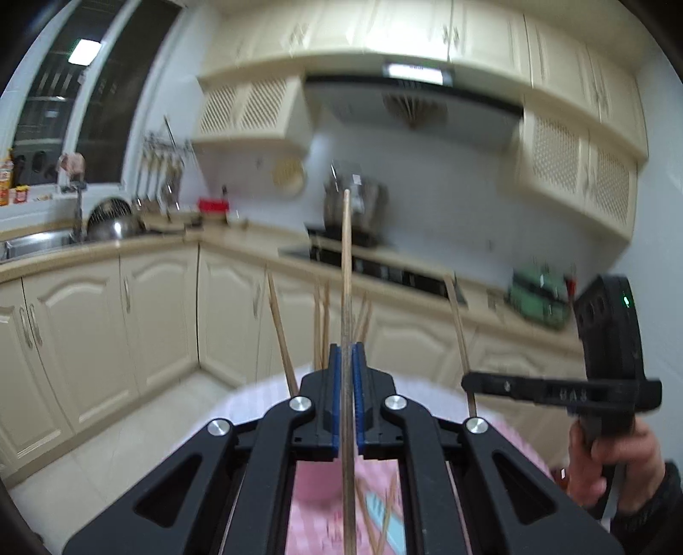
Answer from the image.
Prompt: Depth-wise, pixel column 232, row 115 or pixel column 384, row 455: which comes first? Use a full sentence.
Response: Of pixel column 232, row 115 and pixel column 384, row 455, nearest the camera position is pixel column 384, row 455.

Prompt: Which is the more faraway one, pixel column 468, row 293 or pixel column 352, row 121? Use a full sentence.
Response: As for pixel column 468, row 293 and pixel column 352, row 121, the farther away is pixel column 352, row 121.

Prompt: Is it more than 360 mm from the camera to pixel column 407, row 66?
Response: Yes.

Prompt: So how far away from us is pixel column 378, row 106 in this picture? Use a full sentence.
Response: The z-distance from the camera to pixel column 378, row 106 is 1038 mm.

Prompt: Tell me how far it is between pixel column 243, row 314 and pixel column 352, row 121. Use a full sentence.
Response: The distance separating pixel column 243, row 314 and pixel column 352, row 121 is roughly 1172 mm.

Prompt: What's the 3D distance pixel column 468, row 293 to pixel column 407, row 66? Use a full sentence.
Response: From pixel column 468, row 293 to pixel column 407, row 66 it is 1068 mm.

